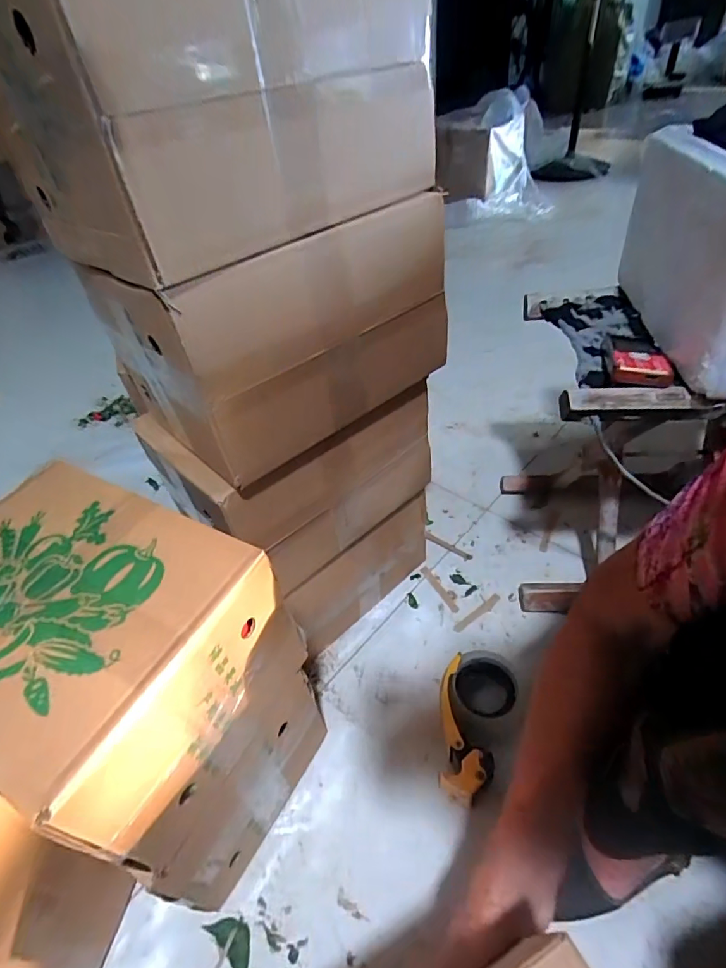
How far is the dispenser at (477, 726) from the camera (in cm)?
60.8
